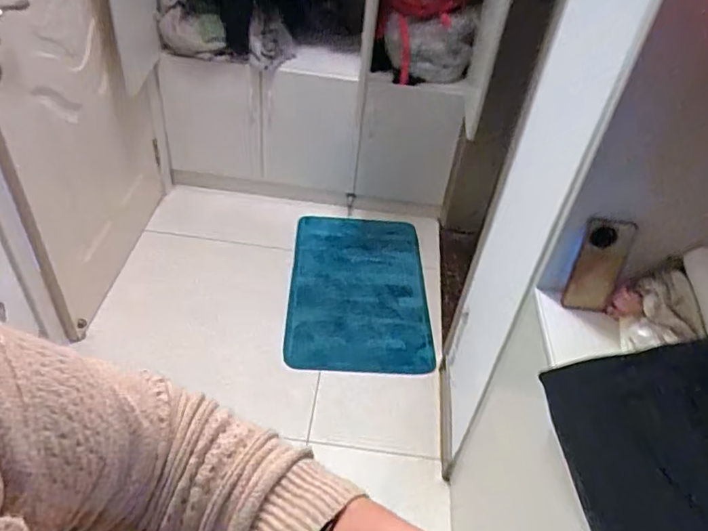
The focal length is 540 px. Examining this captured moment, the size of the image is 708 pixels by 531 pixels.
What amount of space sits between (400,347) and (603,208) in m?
1.049

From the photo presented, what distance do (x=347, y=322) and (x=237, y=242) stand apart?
2.005 ft

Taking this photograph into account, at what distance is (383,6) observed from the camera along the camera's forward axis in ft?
5.861

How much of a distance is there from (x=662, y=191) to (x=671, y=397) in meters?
0.317

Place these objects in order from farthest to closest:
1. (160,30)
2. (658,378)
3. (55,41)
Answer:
(160,30) > (55,41) > (658,378)

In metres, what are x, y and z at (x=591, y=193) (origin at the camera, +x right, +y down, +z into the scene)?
(0.362, -0.110, 0.826)

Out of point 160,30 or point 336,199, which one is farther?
point 336,199

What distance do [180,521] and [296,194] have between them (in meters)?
2.085

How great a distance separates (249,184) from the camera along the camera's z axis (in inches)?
92.06

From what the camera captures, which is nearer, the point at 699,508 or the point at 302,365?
the point at 699,508

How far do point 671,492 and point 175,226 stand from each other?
1924 millimetres

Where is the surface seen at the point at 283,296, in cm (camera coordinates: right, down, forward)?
(-27.7, 12.4, 213.3)

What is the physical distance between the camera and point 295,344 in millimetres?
1766

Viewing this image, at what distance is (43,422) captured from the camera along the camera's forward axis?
0.227 m

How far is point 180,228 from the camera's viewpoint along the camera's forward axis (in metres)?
2.159

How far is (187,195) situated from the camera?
224.9 cm

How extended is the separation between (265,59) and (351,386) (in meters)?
1.240

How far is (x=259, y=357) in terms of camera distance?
2.080 m

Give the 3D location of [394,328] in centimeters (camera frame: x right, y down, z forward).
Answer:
(13.9, 21.8, 186.1)

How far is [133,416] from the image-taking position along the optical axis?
0.298 metres

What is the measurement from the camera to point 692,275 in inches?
34.02

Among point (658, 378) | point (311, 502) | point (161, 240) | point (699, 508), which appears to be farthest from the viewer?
point (161, 240)
